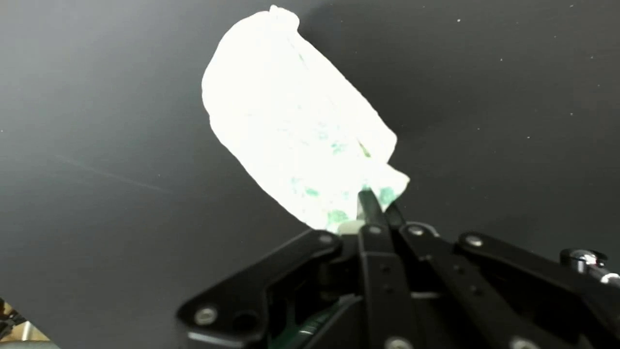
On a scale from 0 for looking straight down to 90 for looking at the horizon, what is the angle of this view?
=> Roughly 28°
